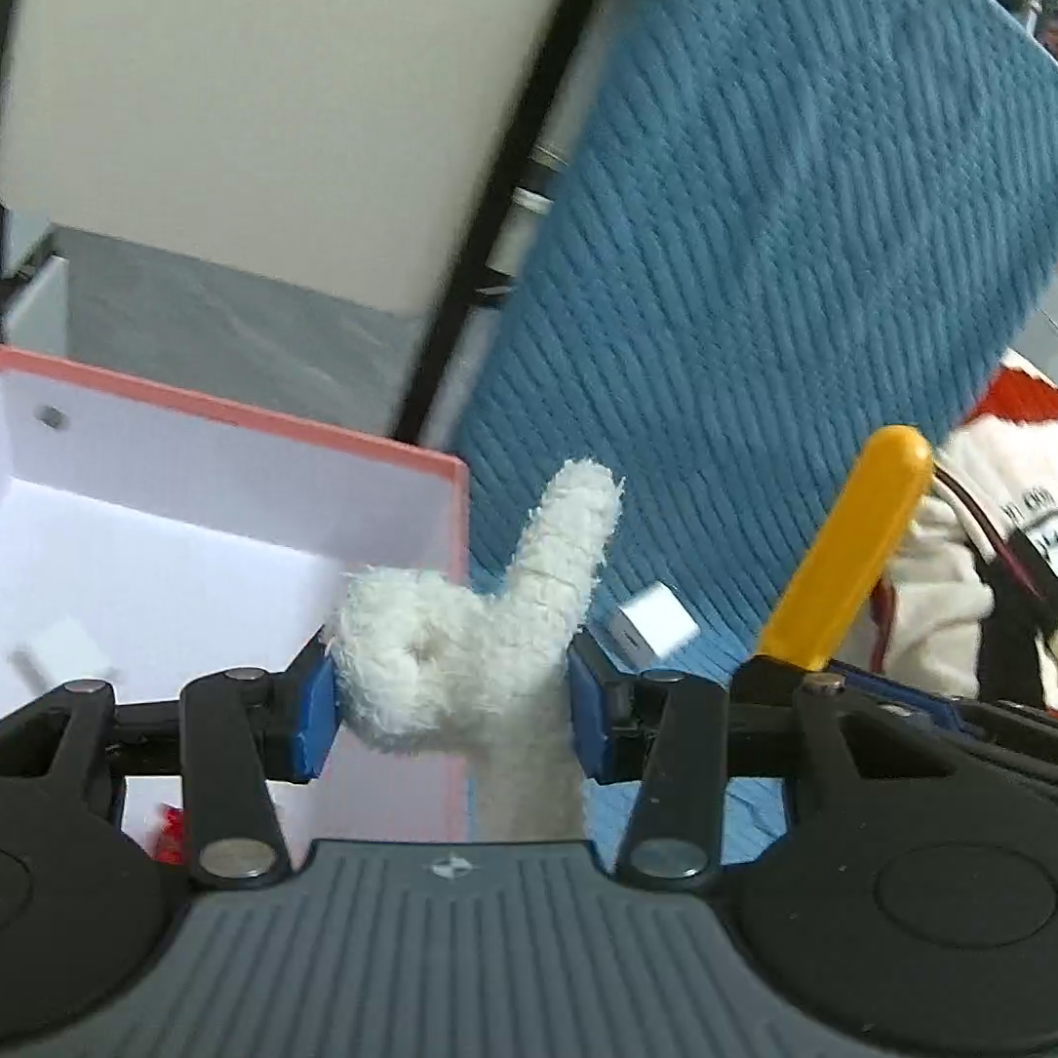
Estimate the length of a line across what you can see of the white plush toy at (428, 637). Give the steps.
True span ≈ 4.3 cm
Opposite edges: (335, 627), (565, 654)
Apparent span = sqrt((565 - 335)^2 + (654 - 627)^2) = 232 px
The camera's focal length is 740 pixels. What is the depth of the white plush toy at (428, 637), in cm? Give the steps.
Depth = focal length * true span / apparent span = 740 * 4.3 / 232 = 13.7 cm
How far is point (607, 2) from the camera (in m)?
0.324
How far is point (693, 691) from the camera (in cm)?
10.2
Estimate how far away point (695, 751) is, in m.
0.082
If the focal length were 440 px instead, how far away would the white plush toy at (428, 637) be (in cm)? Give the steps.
Depth = focal length * true span / apparent span = 440 * 4.3 / 232 = 8.2 cm
